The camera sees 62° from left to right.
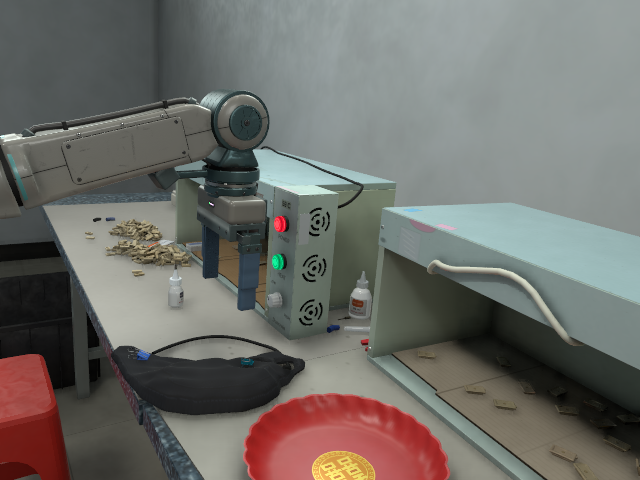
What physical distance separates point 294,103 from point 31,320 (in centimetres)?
141.2

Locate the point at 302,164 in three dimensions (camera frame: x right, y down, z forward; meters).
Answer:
(-0.036, -0.153, 1.075)

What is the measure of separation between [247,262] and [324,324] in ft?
0.86

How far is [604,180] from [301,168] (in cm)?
55.6

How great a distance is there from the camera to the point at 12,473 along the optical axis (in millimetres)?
1277

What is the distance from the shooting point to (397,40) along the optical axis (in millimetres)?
1400

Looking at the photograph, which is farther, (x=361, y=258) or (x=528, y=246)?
(x=361, y=258)

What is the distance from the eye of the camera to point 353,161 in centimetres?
160.7

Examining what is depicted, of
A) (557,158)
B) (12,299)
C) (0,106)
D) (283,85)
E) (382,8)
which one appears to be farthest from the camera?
(0,106)

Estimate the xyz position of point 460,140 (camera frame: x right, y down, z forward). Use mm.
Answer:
(330, -234, 1242)

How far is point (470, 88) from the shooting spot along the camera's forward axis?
120.5cm

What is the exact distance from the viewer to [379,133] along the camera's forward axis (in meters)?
1.49

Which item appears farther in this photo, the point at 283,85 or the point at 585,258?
the point at 283,85

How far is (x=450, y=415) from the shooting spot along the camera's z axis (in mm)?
632

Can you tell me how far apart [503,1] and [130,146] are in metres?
0.90

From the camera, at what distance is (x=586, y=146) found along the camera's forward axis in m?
0.98

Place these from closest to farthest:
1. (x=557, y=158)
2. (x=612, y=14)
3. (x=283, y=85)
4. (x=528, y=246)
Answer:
(x=528, y=246) < (x=612, y=14) < (x=557, y=158) < (x=283, y=85)

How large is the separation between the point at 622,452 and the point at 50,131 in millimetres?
696

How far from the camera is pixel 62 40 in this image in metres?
2.94

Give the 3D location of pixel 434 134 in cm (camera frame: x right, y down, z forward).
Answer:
(28.4, -26.2, 131.2)

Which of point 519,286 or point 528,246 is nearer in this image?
point 519,286

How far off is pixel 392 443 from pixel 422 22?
42.41 inches

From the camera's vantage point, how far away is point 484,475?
0.55 metres
